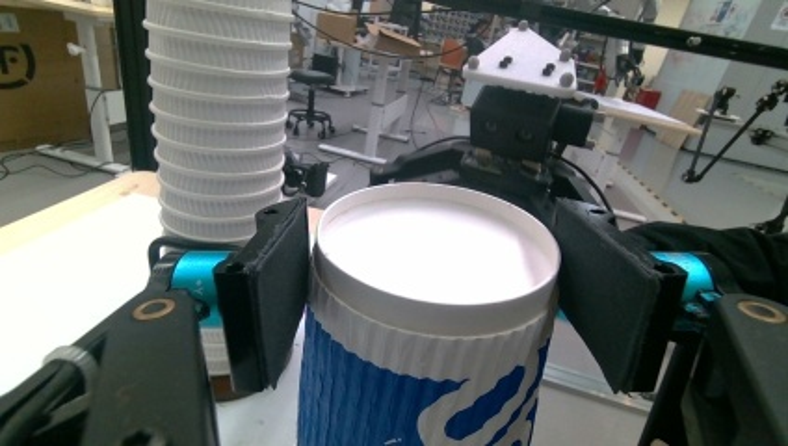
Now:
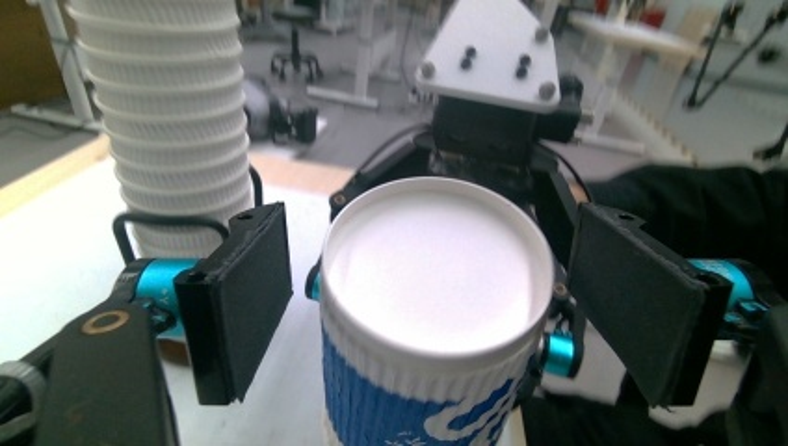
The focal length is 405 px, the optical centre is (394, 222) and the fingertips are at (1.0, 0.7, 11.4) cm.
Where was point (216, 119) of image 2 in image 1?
[260, 155]
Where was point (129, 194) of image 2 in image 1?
[168, 219]
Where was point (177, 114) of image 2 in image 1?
[227, 147]
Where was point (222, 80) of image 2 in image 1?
[270, 120]
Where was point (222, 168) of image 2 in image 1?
[258, 200]
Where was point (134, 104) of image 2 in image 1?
[191, 136]
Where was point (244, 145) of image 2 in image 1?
[280, 181]
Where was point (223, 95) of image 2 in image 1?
[269, 134]
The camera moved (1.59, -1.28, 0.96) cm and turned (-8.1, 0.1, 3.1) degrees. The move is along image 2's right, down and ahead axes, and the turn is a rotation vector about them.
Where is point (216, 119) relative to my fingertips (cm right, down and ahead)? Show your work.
In image 1: (260, 155)
Lens distortion: small
With the camera's turn undone = (260, 155) rotated by (8.1, -0.1, -3.1) degrees = (250, 102)
Parallax in x = 250 - 216 = 34 px
Pixels from centre = 250 - 394 = -144 px
Depth = (focal length × move right - pixels from centre × move ahead) / parallax = (405 × 1.59 - (-144) × 0.96) / 34 = (643.95 - (-138.24)) / 34 = 782.19 / 34 = 23.0 cm
Right of the camera = (x - centre x) × depth / focal length = (216 - 394) × 23.0 / 405 = -10.1 cm
Down from the camera = (y - centre y) × depth / focal length = (119 - 222) × 23.0 / 405 = -5.8 cm
Offset = (right, down, depth) - fingertips = (-10.1, -5.8, 23.0) - (1.0, 0.7, 11.4) = (-11.1, -6.5, 11.6) cm
Is that point where the fingertips would close? no
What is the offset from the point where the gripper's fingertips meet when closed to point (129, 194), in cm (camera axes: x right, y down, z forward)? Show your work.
In image 1: (168, 219)
Lens distortion: small
With the camera's turn undone = (168, 219) rotated by (8.1, -0.1, -3.1) degrees = (164, 174)
Parallax in x = 164 - 129 = 35 px
Pixels from centre = 164 - 394 = -230 px
Depth = (focal length × move right - pixels from centre × move ahead) / parallax = (405 × 1.59 - (-230) × 0.96) / 35 = (643.95 - (-220.8)) / 35 = 864.75 / 35 = 24.7 cm
Right of the camera ≈ -16.4 cm
Down from the camera ≈ -1.8 cm
Offset = (right, down, depth) - fingertips = (-16.4, -1.8, 24.7) - (1.0, 0.7, 11.4) = (-17.4, -2.5, 13.3) cm
Is that point where the fingertips would close? no
